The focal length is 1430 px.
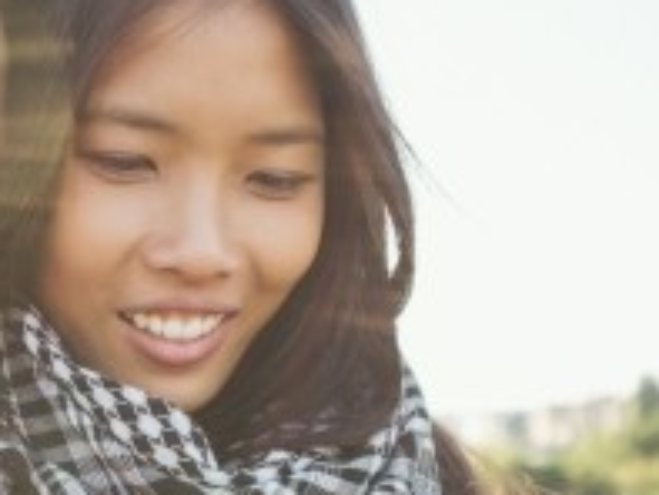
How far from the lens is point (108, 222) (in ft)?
7.13

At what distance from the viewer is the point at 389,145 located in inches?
99.8

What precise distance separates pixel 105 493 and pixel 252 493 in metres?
0.23

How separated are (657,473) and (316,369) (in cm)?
5340

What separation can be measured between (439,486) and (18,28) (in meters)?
1.07

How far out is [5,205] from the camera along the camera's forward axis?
7.35 feet

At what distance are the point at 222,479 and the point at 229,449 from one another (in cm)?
36

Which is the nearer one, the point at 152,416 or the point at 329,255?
the point at 152,416

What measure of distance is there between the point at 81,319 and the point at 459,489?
861 mm

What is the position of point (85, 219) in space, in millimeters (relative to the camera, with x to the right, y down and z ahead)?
(-374, -45, 2174)

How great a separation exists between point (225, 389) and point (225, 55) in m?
0.71

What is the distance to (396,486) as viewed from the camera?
7.51 feet

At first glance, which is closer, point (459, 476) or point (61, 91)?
point (61, 91)

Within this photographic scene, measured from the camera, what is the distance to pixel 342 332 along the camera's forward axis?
2.63 metres

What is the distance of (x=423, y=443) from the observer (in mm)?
2479

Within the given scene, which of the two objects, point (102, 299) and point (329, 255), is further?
point (329, 255)

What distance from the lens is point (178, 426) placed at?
2174 mm

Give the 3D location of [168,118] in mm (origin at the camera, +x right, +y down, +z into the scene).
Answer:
(-243, -194, 2164)

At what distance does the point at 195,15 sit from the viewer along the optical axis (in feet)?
7.32

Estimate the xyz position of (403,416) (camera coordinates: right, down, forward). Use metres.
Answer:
(0.13, 0.29, 2.50)

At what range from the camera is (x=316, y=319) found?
2.64 metres
